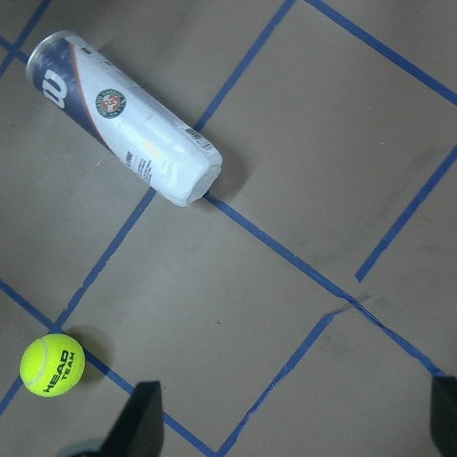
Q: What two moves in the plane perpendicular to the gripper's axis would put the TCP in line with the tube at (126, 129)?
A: left: 5.7 inches / up: 5.0 inches
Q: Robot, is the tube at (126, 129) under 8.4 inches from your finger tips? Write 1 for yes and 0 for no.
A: 0
